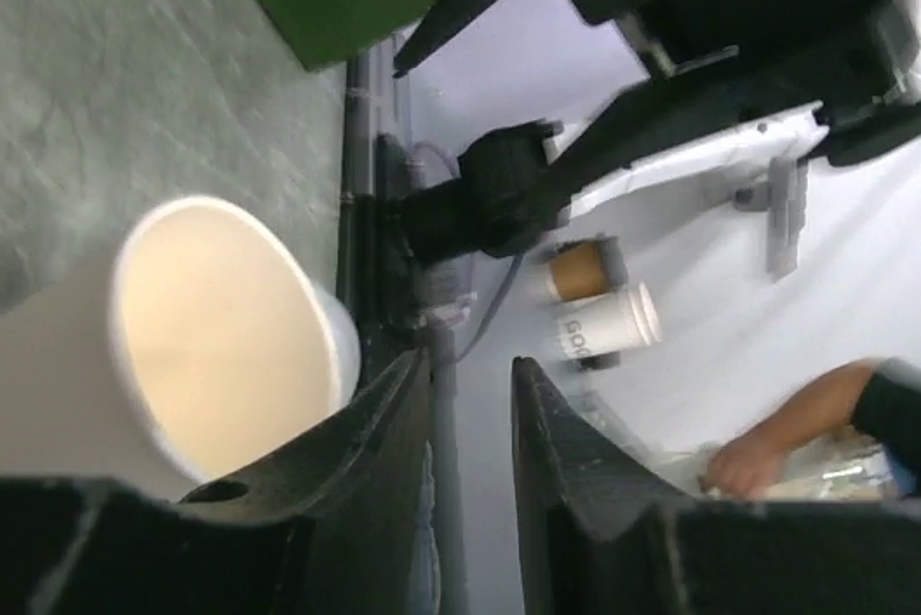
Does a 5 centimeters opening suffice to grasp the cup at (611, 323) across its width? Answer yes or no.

No

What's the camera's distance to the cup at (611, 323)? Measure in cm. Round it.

91 centimeters

